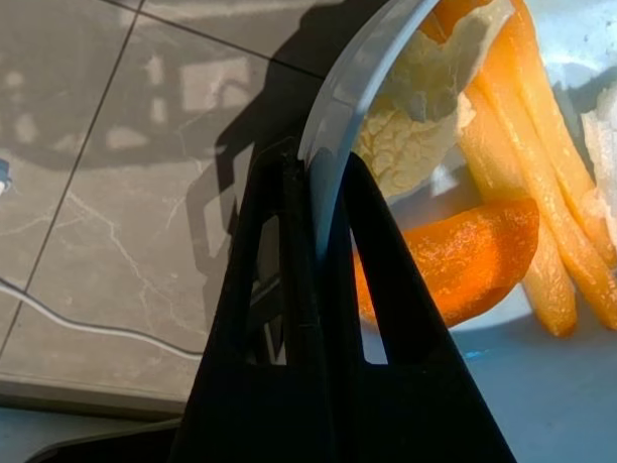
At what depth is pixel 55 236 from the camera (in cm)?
74.3

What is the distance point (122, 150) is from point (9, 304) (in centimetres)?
28.8

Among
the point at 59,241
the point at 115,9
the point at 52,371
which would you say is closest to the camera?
the point at 115,9

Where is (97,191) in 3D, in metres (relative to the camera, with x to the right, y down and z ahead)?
(-0.236, -0.045, 0.709)

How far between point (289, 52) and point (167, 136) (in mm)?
155

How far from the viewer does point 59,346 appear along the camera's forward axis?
0.89 m

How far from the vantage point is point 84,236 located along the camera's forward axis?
753 mm

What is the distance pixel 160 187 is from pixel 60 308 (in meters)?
0.24

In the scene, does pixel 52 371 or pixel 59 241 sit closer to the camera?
pixel 59 241

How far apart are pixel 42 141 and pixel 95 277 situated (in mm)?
222

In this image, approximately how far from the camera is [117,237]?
76.8cm

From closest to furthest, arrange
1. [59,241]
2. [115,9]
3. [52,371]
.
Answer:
1. [115,9]
2. [59,241]
3. [52,371]

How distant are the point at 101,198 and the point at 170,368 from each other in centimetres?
36.6

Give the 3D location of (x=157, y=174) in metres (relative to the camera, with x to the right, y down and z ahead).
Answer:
(-0.168, -0.063, 0.710)

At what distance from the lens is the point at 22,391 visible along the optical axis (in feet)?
3.14

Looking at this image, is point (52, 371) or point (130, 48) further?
point (52, 371)

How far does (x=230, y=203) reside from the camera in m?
0.76

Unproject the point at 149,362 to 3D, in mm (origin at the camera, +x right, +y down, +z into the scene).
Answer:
(-238, 193, 966)

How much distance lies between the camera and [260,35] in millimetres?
616

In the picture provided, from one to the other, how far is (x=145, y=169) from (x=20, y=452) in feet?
1.60

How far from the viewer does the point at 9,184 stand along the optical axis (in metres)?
0.67

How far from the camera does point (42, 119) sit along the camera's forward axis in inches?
24.64
